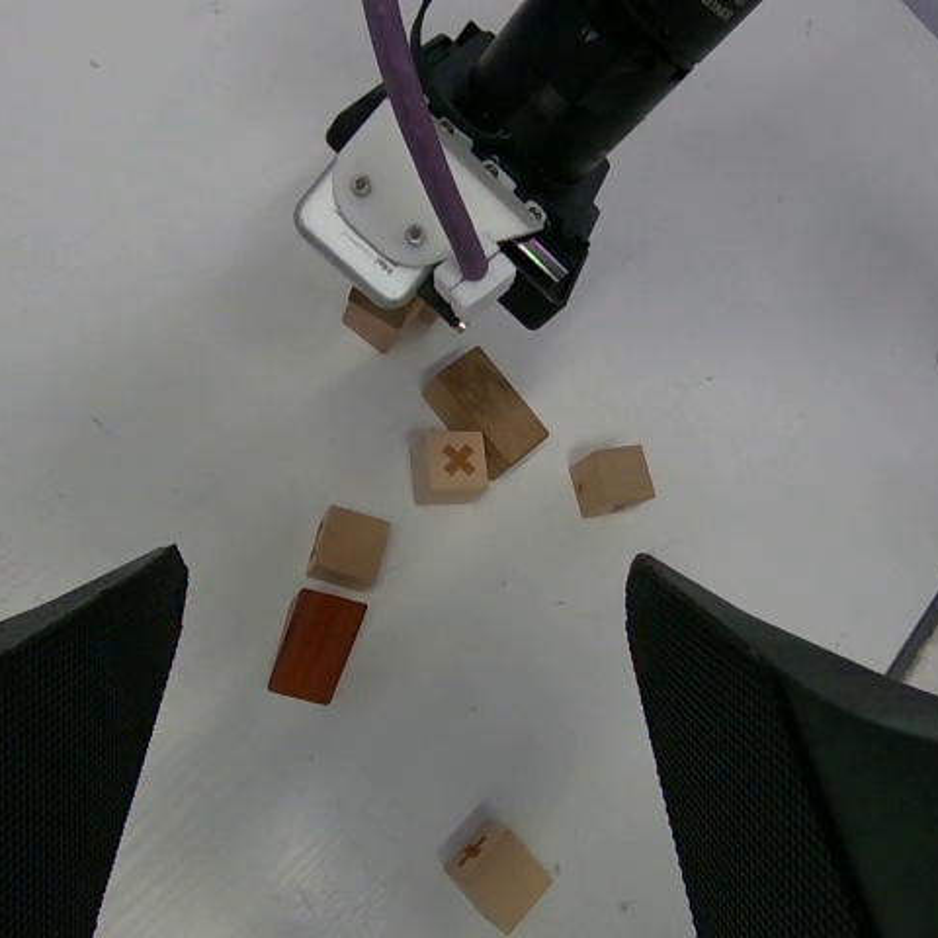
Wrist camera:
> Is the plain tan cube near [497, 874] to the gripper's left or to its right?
right
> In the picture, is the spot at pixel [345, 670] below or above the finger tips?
below
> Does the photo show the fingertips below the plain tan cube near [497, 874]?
nope
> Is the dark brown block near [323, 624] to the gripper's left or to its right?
left
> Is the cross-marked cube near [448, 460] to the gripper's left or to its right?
right
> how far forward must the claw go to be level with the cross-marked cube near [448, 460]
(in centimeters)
16.0 centimeters
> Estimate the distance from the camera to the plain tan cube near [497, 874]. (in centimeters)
32.4 centimeters
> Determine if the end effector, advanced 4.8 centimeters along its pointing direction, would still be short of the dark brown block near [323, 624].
yep
